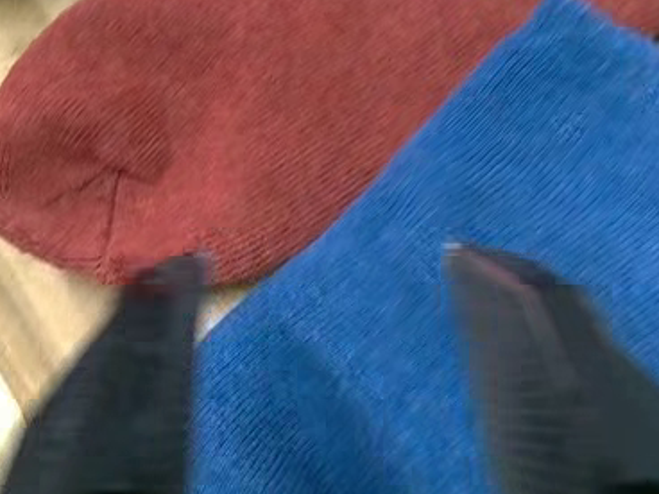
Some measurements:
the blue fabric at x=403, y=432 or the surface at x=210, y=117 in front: the blue fabric at x=403, y=432
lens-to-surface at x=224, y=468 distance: 0.12 meters
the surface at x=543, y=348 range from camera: 0.08 meters
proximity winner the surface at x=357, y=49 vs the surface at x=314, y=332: the surface at x=314, y=332
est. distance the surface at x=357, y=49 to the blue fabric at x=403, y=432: 0.08 meters
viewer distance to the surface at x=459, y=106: 0.14 meters
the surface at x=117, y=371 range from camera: 0.07 meters
